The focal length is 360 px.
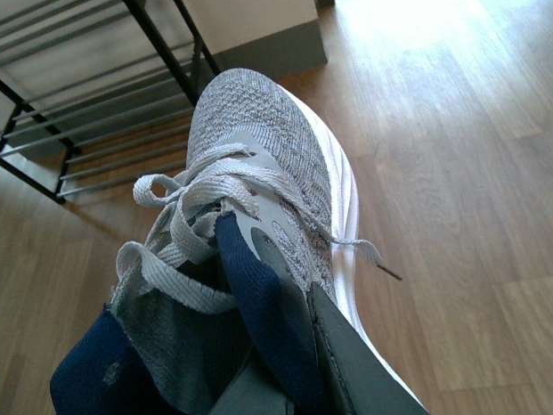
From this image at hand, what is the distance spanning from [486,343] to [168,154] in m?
0.777

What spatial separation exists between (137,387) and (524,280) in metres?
0.592

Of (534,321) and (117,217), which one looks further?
(117,217)

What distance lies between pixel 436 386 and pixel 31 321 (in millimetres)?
839

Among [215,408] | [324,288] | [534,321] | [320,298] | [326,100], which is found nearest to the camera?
[215,408]

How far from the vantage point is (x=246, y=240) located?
7.8 cm

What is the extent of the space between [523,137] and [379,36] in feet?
1.434

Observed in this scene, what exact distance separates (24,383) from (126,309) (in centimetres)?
85.2

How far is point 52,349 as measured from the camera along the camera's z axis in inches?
28.87

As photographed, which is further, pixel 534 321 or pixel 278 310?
pixel 534 321

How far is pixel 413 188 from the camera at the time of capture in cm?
64.4

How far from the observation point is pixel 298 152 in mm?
160

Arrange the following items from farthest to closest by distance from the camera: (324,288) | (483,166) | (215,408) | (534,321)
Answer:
(483,166) → (534,321) → (324,288) → (215,408)

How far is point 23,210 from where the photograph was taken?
40.88 inches

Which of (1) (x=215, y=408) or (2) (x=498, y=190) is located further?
(2) (x=498, y=190)

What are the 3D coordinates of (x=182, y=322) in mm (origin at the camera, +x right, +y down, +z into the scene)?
(-28, 34, 104)

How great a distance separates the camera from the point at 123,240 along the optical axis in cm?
82.6

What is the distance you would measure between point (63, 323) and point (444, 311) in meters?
0.759

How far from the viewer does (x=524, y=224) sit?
55.6 centimetres

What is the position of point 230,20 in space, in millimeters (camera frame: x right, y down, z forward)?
(-104, -417, 794)

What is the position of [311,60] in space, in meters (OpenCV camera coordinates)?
(0.087, -0.369, 0.892)

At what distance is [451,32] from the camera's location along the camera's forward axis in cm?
81.8

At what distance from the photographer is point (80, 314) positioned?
2.477ft
